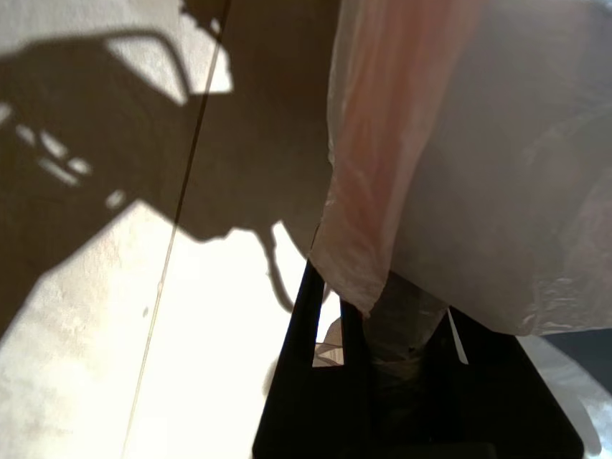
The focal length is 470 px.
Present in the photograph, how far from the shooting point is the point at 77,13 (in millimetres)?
309

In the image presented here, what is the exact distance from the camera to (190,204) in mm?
343

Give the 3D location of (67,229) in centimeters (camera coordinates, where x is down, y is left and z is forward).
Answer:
(0.0, 17.2, 34.6)

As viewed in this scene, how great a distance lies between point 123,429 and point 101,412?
23mm

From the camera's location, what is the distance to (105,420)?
39.1 cm

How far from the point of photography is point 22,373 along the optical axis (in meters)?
0.378

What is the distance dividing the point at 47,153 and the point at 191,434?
0.822 feet

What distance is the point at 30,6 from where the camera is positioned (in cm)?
30.8

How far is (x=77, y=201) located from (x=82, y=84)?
8.0cm

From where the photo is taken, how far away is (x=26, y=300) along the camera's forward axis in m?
0.362

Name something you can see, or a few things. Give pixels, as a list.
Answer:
- new bag (523, 182)

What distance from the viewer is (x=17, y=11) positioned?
308mm

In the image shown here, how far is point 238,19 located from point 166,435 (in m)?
0.333

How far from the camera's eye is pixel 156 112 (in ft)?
1.068

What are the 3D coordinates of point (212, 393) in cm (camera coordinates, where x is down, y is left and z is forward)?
(13.6, 7.7, 38.6)
